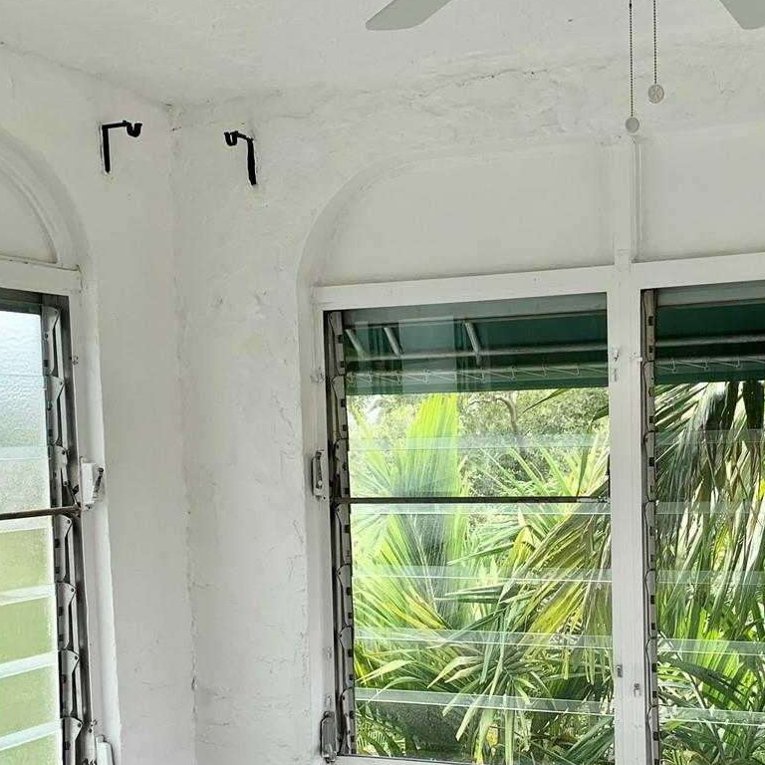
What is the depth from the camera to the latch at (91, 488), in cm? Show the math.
Edge pixels: (88, 461), (88, 509)
Real size across the line of sight ≈ 13.7 cm
Size in the image = 509 - 461 = 48 px
Focal length ≈ 1200 px
Depth = focal length * real size / size in the image = 1200 * 13.7 / 48 = 342.5 cm
